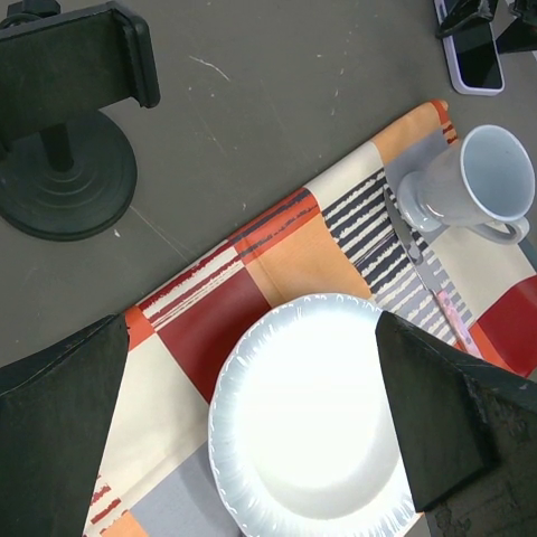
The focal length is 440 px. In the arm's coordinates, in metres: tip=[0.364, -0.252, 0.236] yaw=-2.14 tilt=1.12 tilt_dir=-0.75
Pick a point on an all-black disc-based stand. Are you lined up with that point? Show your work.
All-black disc-based stand: at (26, 86)
Going straight down, the gripper lands at: (161, 348)
Gap right in the image ≈ -0.080 m
Gap up in the image ≈ 0.086 m
Image right, in the arm's axes = (cos(yaw), sin(yaw)) = (cos(-2.14), sin(-2.14)) = (-0.539, -0.842)
Image up, in the arm's axes = (-sin(yaw), cos(yaw)) = (0.842, -0.539)
Move = gap right × image right + gap up × image up = -0.080 × (-0.539, -0.842) + 0.086 × (0.842, -0.539) = (0.116, 0.021) m
New position = tip + move = (0.364, -0.252) + (0.116, 0.021) = (0.480, -0.231) m
Length of the move = √(0.116² + 0.021²) = 0.118 m
Lined up (within 0.02 m)? 0.118 ≥ 0.02, so no
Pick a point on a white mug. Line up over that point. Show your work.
White mug: at (483, 168)
Going straight down, the gripper lands at: (161, 348)
Gap right in the image ≈ 0.284 m
Gap up in the image ≈ 0.166 m
Image right, in the arm's axes = (cos(yaw), sin(yaw)) = (cos(-2.14), sin(-2.14)) = (-0.539, -0.842)
Image up, in the arm's axes = (-sin(yaw), cos(yaw)) = (0.842, -0.539)
Move = gap right × image right + gap up × image up = 0.284 × (-0.539, -0.842) + 0.166 × (0.842, -0.539) = (-0.013, -0.329) m
New position = tip + move = (0.364, -0.252) + (-0.013, -0.329) = (0.351, -0.581) m
Length of the move = √((-0.013)² + (-0.329)²) = 0.329 m
Already lined up (within 0.02 m)? 0.329 ≥ 0.02, so no
